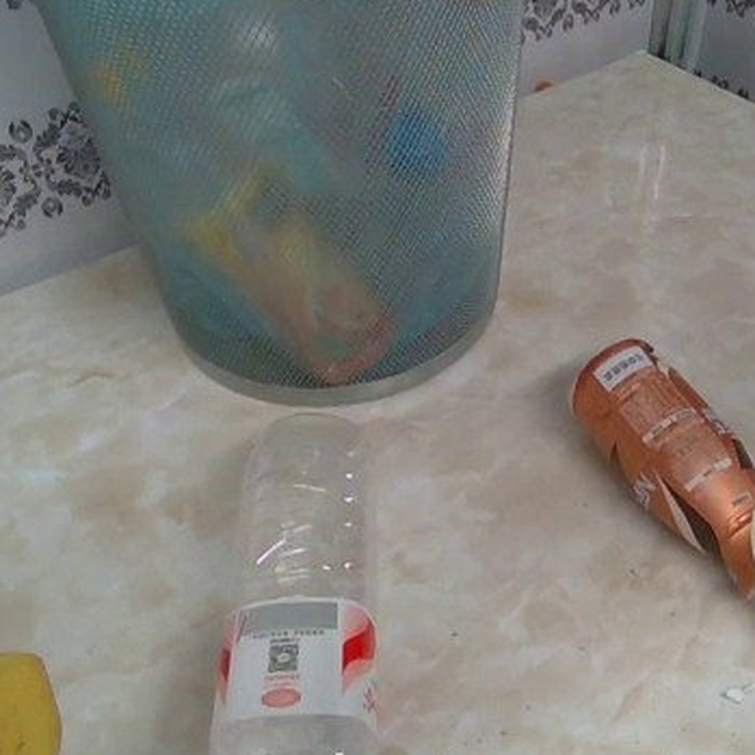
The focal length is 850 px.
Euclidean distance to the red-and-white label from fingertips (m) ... 0.252
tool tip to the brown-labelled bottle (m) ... 0.320
